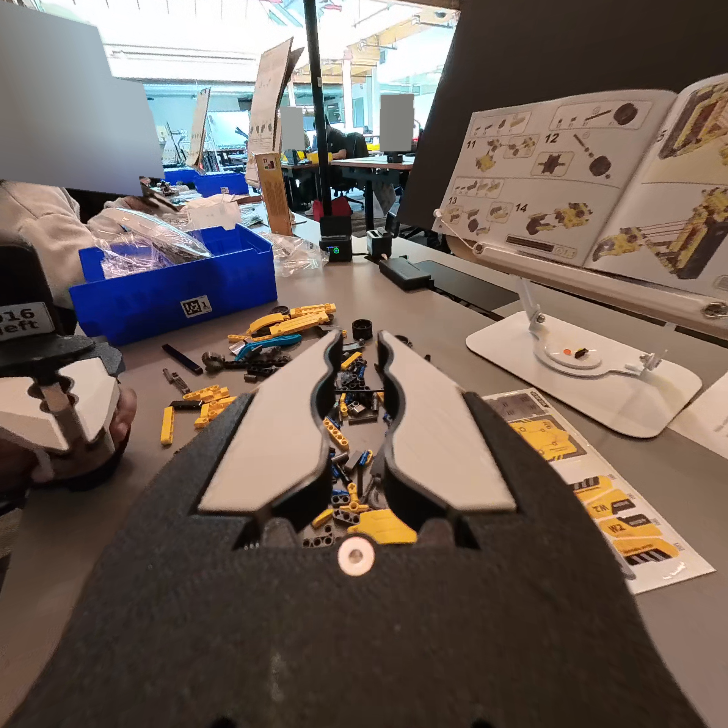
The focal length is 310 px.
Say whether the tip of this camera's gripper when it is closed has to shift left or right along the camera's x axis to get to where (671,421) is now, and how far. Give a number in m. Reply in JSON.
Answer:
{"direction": "right", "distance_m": 0.308}

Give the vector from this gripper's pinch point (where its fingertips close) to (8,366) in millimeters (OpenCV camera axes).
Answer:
(-245, 16, 58)

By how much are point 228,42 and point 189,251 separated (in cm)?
629.0

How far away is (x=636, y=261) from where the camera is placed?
0.23 meters

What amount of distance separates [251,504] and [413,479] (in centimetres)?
3.5

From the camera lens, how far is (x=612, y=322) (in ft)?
1.52

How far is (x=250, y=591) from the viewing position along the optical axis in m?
0.05

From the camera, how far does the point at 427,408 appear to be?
90 millimetres

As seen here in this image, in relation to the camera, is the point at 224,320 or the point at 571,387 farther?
the point at 224,320

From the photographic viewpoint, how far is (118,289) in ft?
1.39

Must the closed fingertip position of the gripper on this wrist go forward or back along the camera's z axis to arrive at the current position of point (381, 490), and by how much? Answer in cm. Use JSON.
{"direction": "forward", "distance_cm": 10.7}

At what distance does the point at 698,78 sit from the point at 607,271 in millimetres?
130

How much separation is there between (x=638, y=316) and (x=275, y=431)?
714 millimetres

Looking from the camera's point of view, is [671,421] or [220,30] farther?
[220,30]

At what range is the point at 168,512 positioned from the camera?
0.06 metres

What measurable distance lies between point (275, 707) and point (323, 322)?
1.541 feet

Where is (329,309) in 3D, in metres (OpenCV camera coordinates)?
(-0.056, -0.087, 0.490)

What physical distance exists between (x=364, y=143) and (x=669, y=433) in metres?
4.54

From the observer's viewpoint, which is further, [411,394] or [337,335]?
[337,335]

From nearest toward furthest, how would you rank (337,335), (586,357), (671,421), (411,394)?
1. (411,394)
2. (337,335)
3. (671,421)
4. (586,357)

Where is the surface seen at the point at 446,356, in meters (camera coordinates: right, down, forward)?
(0.112, -0.010, 0.412)

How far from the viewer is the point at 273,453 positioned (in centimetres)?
7.6

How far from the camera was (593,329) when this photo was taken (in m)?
0.45

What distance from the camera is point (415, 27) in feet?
16.34

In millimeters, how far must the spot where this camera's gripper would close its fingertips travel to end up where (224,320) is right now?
443

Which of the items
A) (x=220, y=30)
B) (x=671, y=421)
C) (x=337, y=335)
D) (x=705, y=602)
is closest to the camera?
(x=337, y=335)

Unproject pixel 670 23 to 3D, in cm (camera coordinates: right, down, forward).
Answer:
(22.0, -24.4, 21.9)
